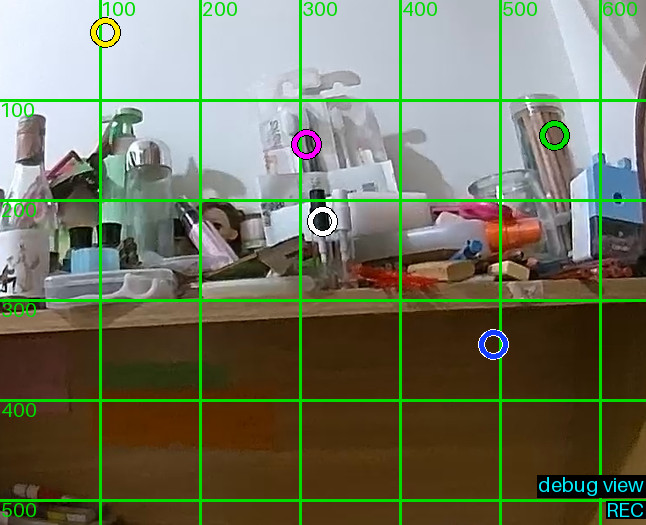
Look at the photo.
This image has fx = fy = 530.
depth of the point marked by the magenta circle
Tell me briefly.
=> Roughly 502mm from the viewpoint.
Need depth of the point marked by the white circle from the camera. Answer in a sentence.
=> I'd say 329mm.
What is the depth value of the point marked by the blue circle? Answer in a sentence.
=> It's roughly 515mm from the lens.
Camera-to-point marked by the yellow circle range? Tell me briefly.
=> 599mm, roughly.
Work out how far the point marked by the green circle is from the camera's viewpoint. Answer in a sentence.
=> I'd say 463mm.
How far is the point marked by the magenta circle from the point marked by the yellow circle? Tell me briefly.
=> approx 327mm
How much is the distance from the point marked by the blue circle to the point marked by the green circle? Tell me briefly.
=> Close to 215mm.
